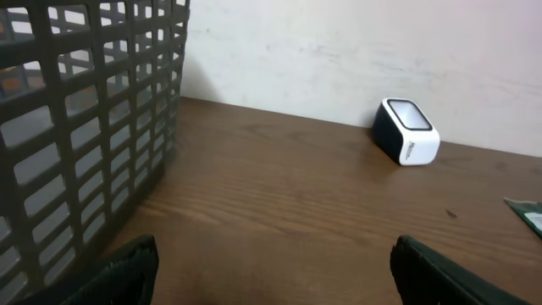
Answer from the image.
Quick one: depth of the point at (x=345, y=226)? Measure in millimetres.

I'd estimate 347 mm.

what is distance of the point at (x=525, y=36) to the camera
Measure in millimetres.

Its depth is about 523 mm.

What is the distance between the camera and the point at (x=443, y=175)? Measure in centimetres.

Estimated at 50.2 cm.

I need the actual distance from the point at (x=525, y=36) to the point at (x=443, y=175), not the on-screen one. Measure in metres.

The distance is about 0.317 m.

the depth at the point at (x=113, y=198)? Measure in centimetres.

Roughly 24.1 cm.

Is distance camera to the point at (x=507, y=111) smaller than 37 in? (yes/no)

yes

